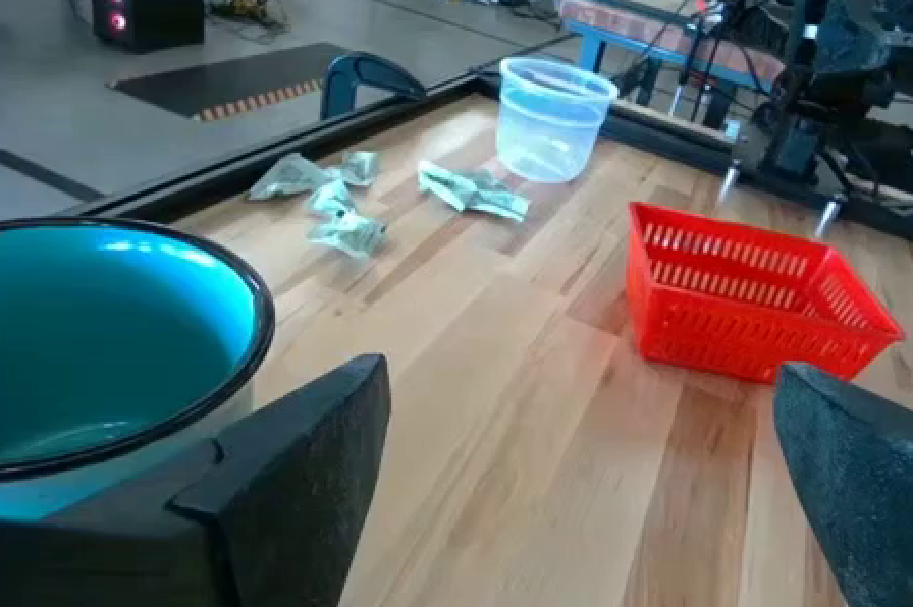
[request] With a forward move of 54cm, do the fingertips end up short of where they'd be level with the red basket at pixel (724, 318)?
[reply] No.
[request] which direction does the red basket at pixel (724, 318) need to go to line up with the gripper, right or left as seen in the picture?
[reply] Left.
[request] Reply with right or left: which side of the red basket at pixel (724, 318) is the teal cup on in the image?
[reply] Left.
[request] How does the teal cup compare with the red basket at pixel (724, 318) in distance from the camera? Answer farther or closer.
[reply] Closer.
